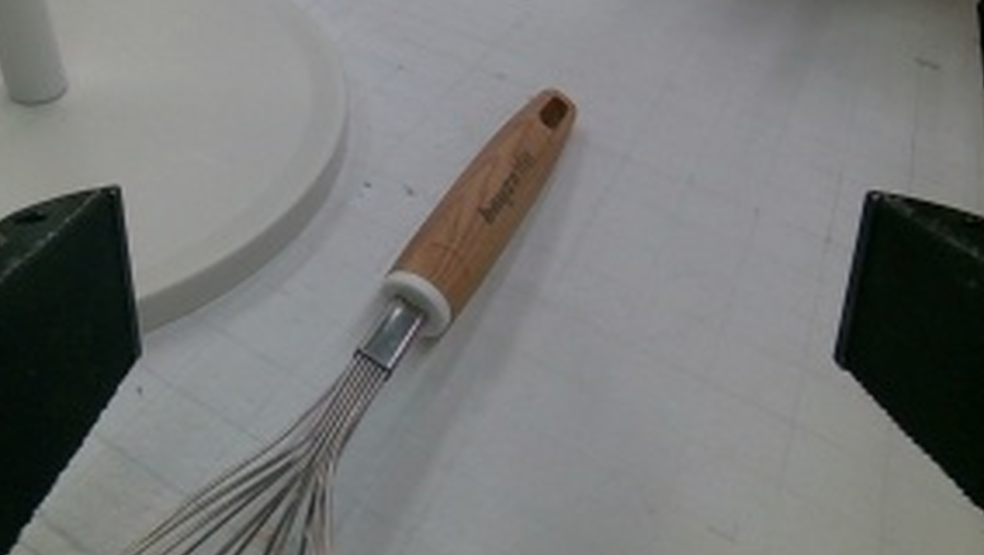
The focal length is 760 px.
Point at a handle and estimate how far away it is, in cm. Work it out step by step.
Position in the image: (452, 254)
Edges: (454, 182), (515, 228)
Size in pixels = √((515 − 454)² + (228 − 182)²) = 76 px
True size ≈ 2.2 cm
Distance = focal length × true size ÷ size in pixels = 760 × 2.2 ÷ 76 = 22.0 cm
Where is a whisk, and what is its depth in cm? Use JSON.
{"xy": [240, 542], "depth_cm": 16.2}
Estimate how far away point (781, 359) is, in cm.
21.6
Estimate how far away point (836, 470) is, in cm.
19.0
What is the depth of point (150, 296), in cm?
19.6
